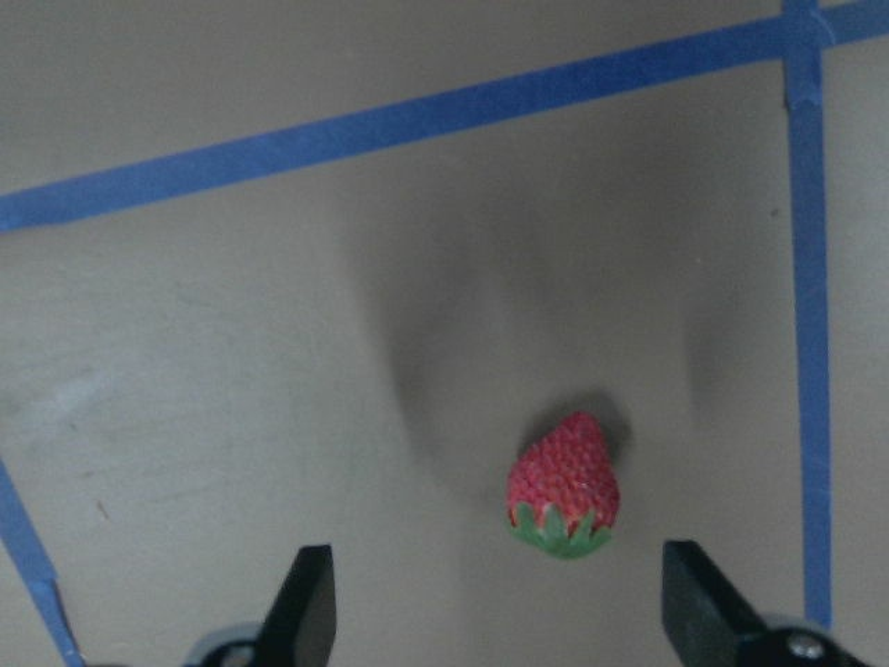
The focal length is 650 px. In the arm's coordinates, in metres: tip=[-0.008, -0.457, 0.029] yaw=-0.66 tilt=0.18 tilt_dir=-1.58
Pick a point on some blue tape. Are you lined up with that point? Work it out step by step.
Blue tape: pixel (35, 569)
Going straight down, the gripper lands at: (473, 492)
Offset right in the image: about -0.131 m
Offset up in the image: about -0.014 m
Image right, in the arm's axes = (cos(yaw), sin(yaw)) = (cos(-0.66), sin(-0.66)) = (0.790, -0.613)
Image up, in the arm's axes = (-sin(yaw), cos(yaw)) = (0.613, 0.790)
Move = offset right * image right + offset up * image up = -0.131 * (0.790, -0.613) + (-0.014) * (0.613, 0.790) = (-0.112, 0.069) m
Target = tip + move = (-0.008, -0.457) + (-0.112, 0.069) = (-0.120, -0.388) m
Length of the move = sqrt((-0.112)^2 + 0.069^2) = 0.132 m
Lined up (within 0.02 m)? 0.132 >= 0.02, so no
